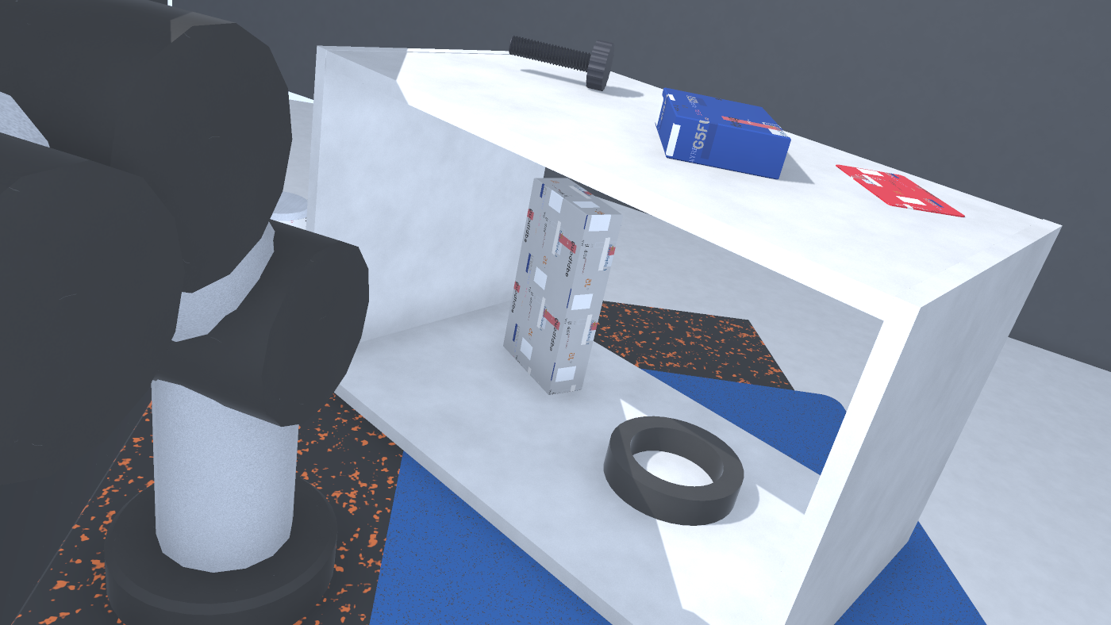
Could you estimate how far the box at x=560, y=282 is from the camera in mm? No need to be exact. 709
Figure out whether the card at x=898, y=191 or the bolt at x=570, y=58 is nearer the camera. card
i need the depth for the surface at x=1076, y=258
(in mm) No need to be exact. 3354
